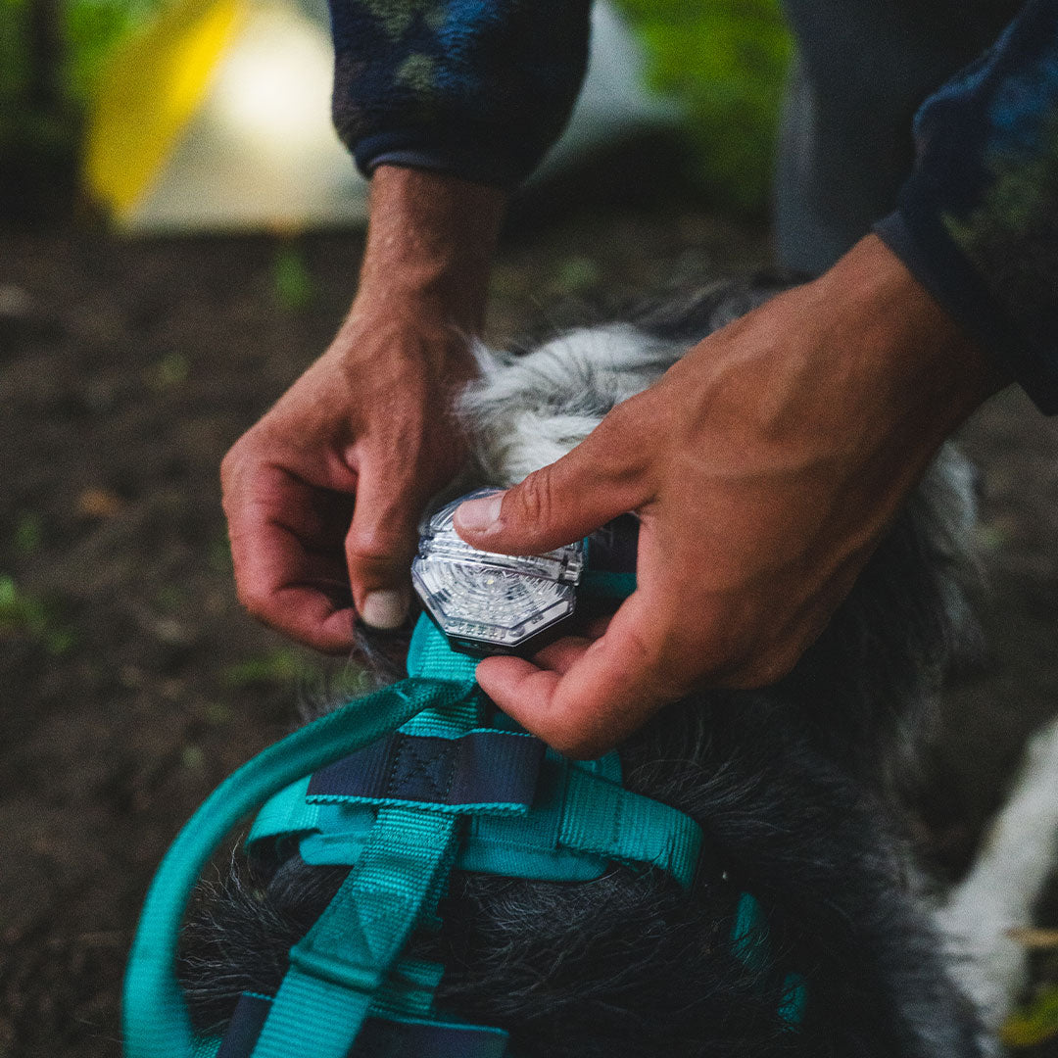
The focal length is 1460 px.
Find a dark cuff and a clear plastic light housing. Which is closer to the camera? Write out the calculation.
Dark cuff: at (439, 159), depth ≈ 67.3 cm
Clear plastic light housing: at (492, 586), depth ≈ 54.8 cm
Compare the depths: 54.8 < 67.3
Closer to the camera: clear plastic light housing
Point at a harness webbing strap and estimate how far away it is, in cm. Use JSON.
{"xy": [437, 774], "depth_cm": 50.8}
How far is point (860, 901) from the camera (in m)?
0.59
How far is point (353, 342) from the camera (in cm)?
65.7
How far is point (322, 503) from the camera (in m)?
0.68
